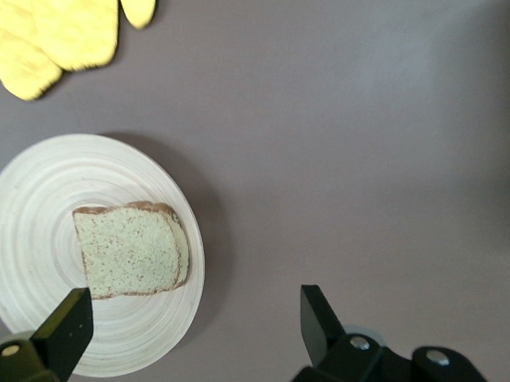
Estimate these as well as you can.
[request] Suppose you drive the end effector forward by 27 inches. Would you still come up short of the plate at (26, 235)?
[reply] No.
